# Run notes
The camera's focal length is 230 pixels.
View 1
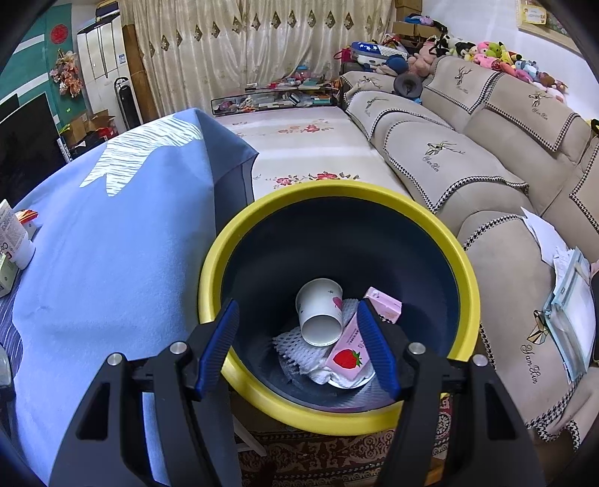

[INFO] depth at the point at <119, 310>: 10.4 cm
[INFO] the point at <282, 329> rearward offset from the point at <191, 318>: 19.9 cm
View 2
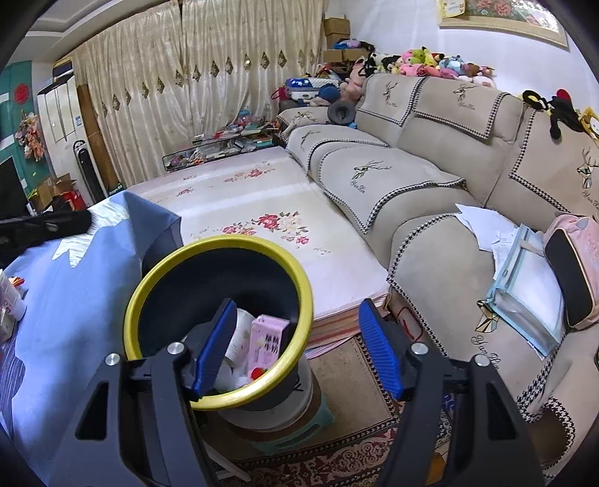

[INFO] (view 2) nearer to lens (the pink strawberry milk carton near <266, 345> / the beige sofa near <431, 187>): the pink strawberry milk carton
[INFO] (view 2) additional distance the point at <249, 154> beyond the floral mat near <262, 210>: 85.0 cm
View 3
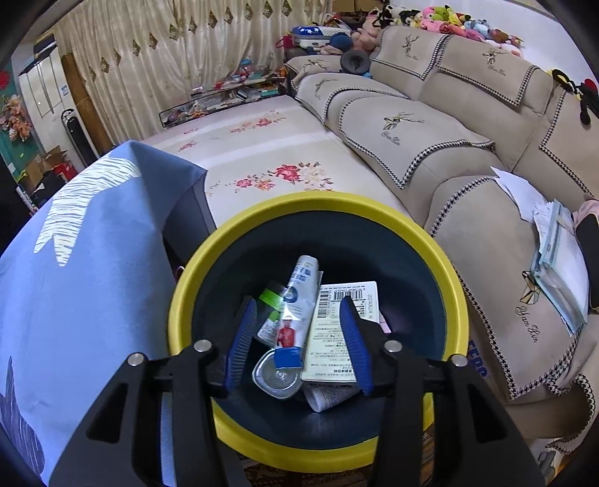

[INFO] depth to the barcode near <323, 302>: 23.3 cm
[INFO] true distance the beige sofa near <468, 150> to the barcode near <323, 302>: 82.3 cm
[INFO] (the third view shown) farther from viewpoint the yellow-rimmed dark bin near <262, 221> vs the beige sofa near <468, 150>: the beige sofa
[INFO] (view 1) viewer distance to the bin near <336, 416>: 10.6 cm
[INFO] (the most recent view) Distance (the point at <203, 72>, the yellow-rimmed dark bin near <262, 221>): 260.8 cm
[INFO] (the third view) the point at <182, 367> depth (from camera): 6.1 cm
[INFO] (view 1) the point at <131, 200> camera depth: 17.1 cm
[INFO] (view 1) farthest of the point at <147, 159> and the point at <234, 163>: the point at <234, 163>
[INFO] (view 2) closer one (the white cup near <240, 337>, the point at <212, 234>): the white cup near <240, 337>
